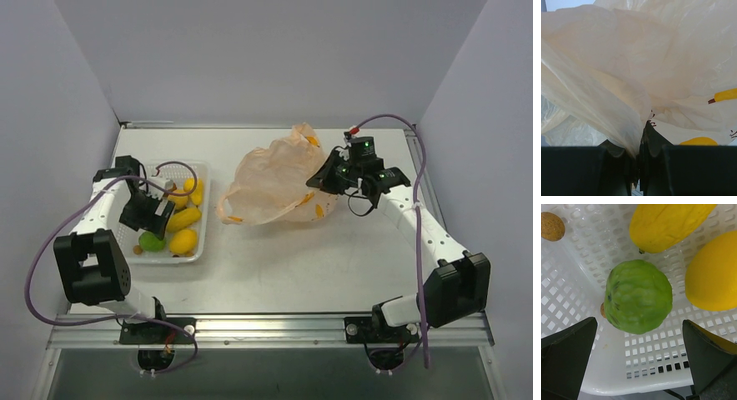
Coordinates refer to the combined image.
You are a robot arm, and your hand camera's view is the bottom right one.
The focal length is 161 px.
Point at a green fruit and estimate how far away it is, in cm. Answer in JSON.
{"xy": [637, 296], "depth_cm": 14.1}
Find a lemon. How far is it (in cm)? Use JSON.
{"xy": [729, 269], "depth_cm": 13.4}
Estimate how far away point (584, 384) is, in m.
0.18
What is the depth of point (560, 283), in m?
0.17
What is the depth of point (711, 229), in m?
0.17
